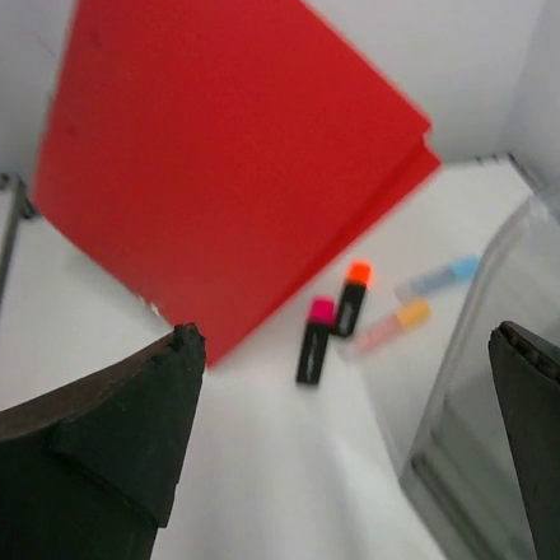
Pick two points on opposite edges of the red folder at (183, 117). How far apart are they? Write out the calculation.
Physical size ≈ 23.5 cm
Edge pixels: (74, 15), (334, 258)
Size in the image = √((334 − 74)² + (258 − 15)²) = 356 px
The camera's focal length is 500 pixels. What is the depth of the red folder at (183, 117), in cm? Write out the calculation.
Distance = focal length × physical size / size in the image = 500 × 23.5 / 356 = 33.0 cm
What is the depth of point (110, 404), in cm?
9.0
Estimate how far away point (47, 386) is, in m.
0.47
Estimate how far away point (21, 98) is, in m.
0.62
